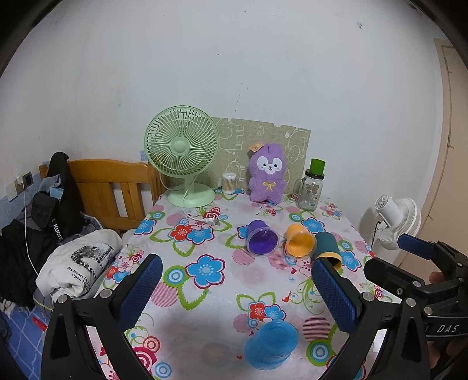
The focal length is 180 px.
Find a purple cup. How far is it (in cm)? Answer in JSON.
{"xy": [262, 239], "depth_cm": 44.4}
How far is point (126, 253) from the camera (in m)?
0.371
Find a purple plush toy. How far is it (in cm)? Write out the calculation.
Location: (267, 164)
Opposite edges: (266, 145), (267, 200)
Size in pixels = sqrt((267 - 266)^2 + (200 - 145)^2) = 55 px
Actual size: about 20.9 cm
Distance = focal length * actual size / size in pixels = 180 * 20.9 / 55 = 68.4 cm
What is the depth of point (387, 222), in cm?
64.4
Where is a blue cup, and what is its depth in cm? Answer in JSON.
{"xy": [267, 350], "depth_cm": 15.8}
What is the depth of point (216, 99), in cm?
58.1
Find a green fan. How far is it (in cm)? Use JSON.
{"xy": [182, 137], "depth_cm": 44.5}
